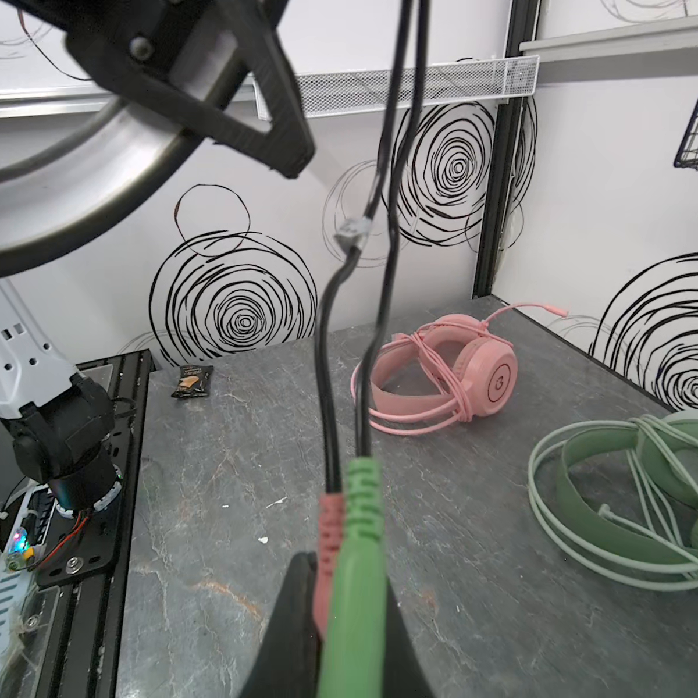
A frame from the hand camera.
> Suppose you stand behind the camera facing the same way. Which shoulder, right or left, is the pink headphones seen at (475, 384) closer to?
right
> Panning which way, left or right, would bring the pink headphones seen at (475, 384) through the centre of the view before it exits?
right
